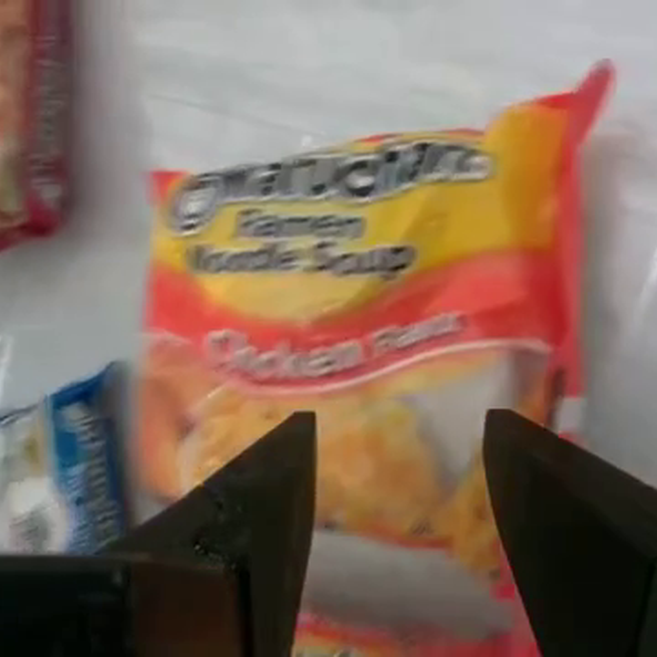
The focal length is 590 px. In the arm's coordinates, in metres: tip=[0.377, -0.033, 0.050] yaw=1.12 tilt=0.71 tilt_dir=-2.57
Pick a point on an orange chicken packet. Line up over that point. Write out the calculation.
Orange chicken packet: at (367, 347)
Going straight down, the gripper lands at: (472, 412)
Offset right in the picture ≈ -0.027 m
Offset up in the picture ≈ 0.015 m
Picture right, in the arm's axes = (cos(yaw), sin(yaw)) = (cos(1.12), sin(1.12)) = (0.436, 0.900)
Picture up, in the arm's axes = (-sin(yaw), cos(yaw)) = (-0.900, 0.436)
Move = offset right × picture right + offset up × picture up = -0.027 × (0.436, 0.900) + 0.015 × (-0.900, 0.436) = (-0.025, -0.018) m
New position = tip + move = (0.377, -0.033) + (-0.025, -0.018) = (0.352, -0.051) m
Distance to move = √((-0.025)² + (-0.018)²) = 0.031 m
Lined up before moving (within 0.02 m)? 0.031 ≥ 0.02, so no
